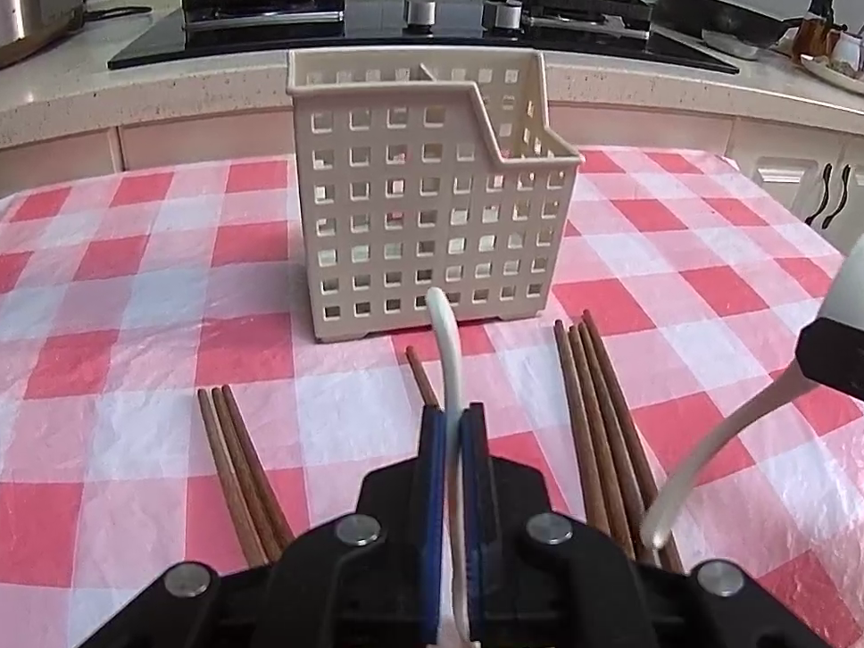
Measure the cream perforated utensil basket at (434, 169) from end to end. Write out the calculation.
Physical size: about 15.4 cm
Edge pixels: (427, 47), (453, 310)
Size in the image = sqrt((453 - 427)^2 + (310 - 47)^2) = 264 px
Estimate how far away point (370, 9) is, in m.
0.722
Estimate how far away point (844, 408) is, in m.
0.289
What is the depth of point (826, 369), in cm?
13.4
